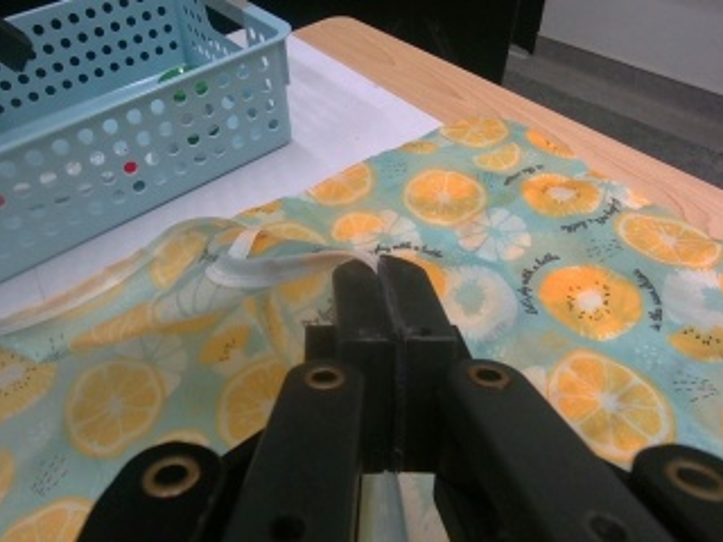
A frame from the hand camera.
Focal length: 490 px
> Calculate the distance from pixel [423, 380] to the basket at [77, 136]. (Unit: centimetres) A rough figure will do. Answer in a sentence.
The real-world distance between pixel [423, 380] and the basket at [77, 136] is approximately 27 cm.
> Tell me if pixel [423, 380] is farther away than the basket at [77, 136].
No.
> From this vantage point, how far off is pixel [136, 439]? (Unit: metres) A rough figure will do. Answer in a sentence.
The z-distance from the camera to pixel [136, 439] is 0.22 m.
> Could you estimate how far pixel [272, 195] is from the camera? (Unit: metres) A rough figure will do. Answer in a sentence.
Looking through the camera, pixel [272, 195] is about 0.33 m away.
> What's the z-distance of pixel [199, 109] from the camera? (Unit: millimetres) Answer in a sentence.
The estimated depth of pixel [199, 109] from the camera is 304 mm.
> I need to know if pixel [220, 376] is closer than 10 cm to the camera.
No.
